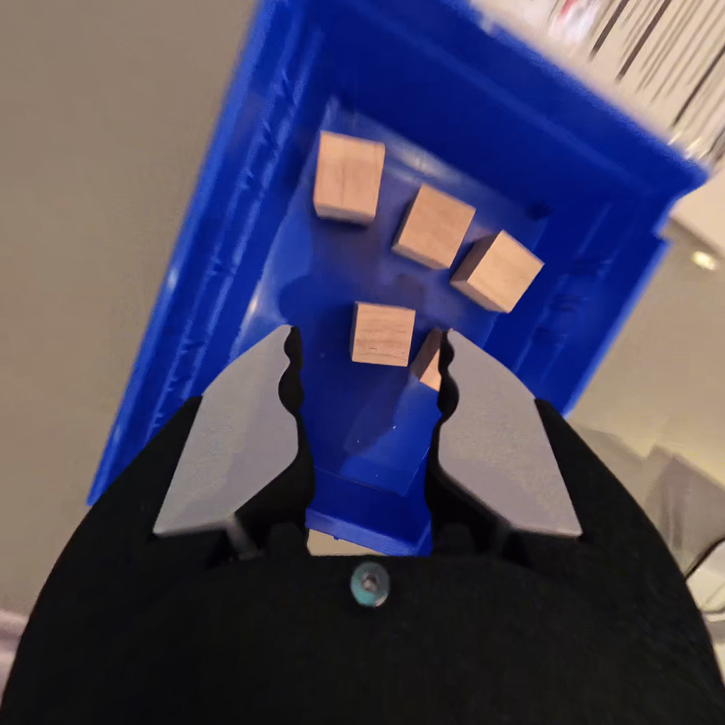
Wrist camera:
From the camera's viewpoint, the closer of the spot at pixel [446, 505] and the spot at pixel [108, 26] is the spot at pixel [446, 505].
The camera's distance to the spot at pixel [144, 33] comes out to 20.9 cm.
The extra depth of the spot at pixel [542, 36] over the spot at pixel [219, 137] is 8.1 cm.
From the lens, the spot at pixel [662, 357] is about 28.4 cm away.
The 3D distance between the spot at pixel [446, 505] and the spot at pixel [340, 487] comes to 22.2 cm.
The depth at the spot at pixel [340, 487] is 27.7 cm.
